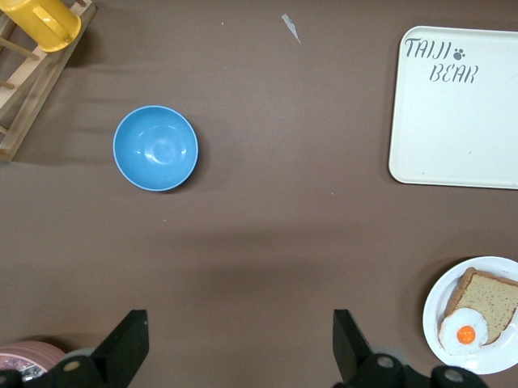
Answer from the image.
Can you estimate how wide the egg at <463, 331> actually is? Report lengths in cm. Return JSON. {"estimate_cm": 8.0}
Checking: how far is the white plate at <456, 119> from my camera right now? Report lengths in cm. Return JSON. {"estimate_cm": 54.6}
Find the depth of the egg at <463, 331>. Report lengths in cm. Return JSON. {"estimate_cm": 54.9}
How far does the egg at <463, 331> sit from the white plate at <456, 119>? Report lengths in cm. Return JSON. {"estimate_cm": 37.6}
